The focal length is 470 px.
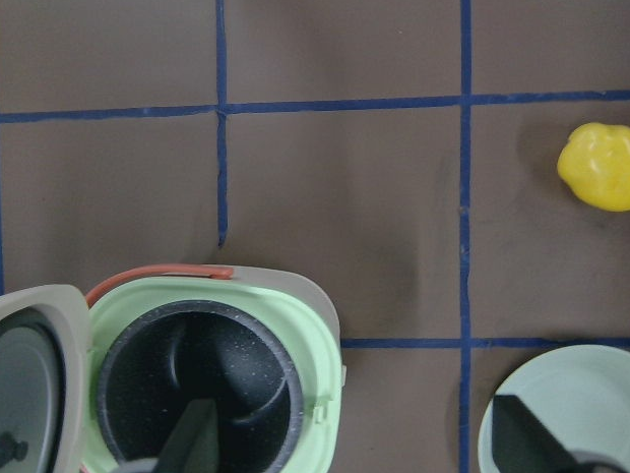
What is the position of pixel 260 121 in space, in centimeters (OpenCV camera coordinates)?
(-5.5, -11.6, 47.3)

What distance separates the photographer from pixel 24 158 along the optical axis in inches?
19.41

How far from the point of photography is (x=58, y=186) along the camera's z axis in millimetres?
491

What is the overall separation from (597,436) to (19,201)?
634mm

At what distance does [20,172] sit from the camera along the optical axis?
0.494m

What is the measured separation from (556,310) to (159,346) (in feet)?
1.227

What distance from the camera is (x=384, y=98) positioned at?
0.463 metres

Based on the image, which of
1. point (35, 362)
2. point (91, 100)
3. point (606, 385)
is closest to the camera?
point (35, 362)

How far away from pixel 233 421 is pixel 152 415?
7.0cm

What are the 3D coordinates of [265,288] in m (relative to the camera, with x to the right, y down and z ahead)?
(-0.033, 0.035, 0.313)

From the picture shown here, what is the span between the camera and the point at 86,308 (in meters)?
0.310

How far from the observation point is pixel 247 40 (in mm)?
470

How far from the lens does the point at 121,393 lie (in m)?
0.336

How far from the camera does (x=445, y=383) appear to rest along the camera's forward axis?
471 mm

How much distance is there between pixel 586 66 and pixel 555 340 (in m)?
0.267

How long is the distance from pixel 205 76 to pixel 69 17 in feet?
0.513

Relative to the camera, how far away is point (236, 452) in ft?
1.167

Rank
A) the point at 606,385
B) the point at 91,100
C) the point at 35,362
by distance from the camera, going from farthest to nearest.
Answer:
1. the point at 91,100
2. the point at 606,385
3. the point at 35,362

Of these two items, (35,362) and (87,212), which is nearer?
(35,362)

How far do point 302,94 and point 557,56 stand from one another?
0.249 metres

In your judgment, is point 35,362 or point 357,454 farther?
point 357,454

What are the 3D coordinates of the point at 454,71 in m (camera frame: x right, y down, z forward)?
(0.137, -0.161, 0.457)

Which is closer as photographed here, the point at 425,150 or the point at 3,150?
the point at 425,150
